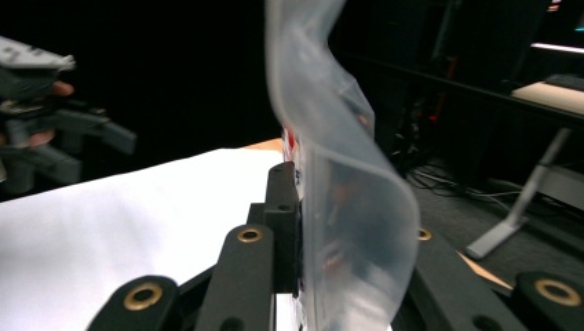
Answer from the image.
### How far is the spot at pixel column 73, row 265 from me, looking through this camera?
Close to 387 mm.

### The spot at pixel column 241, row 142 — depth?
About 1597 mm.

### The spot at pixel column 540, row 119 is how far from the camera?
Estimated at 869 mm.

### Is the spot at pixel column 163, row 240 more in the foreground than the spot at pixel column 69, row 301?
No

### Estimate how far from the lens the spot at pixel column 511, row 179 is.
Maybe 1777 mm.

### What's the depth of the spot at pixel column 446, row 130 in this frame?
About 1873 mm from the camera.

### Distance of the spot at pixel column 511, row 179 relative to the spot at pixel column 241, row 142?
About 1605 mm apart.

